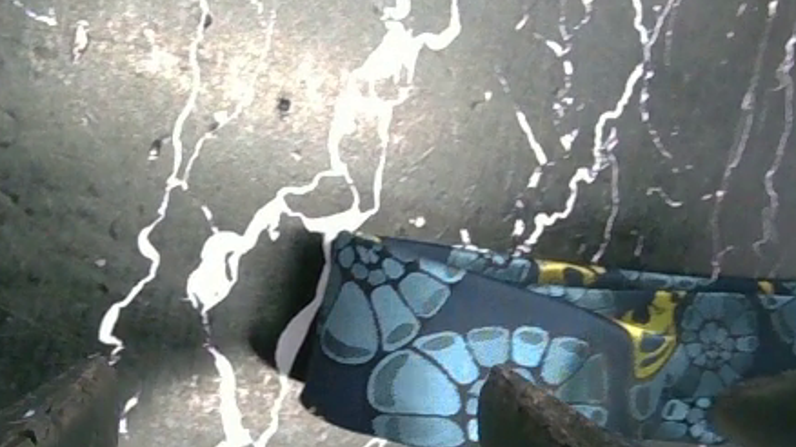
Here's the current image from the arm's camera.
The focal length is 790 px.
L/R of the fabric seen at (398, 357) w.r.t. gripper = right
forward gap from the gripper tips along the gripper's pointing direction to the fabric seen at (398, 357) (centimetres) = 1.7
